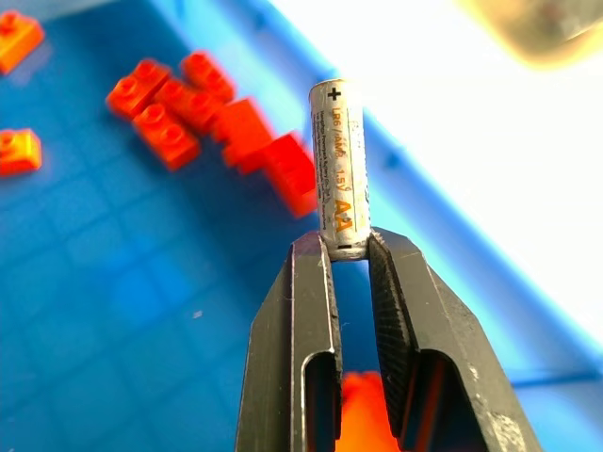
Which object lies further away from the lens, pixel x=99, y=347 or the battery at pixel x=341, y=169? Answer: Pixel x=99, y=347
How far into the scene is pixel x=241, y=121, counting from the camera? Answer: Approximately 6.9 inches
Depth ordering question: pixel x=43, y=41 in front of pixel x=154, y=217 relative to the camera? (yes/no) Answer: No
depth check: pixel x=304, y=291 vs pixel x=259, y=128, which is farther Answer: Pixel x=259, y=128
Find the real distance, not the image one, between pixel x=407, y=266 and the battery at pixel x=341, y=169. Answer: Approximately 1.3 inches
